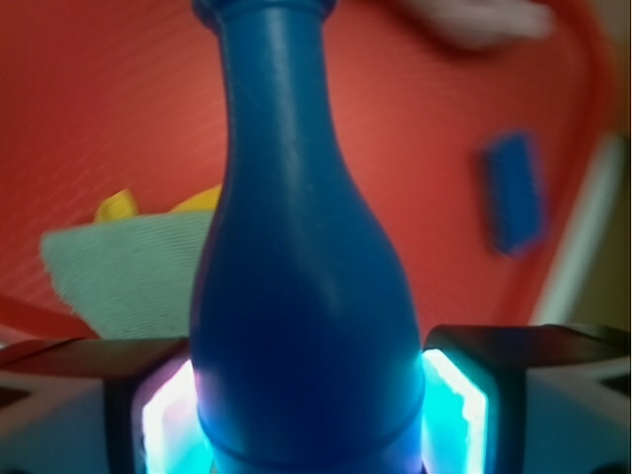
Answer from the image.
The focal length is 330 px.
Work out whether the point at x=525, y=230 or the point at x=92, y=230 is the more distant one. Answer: point at x=525, y=230
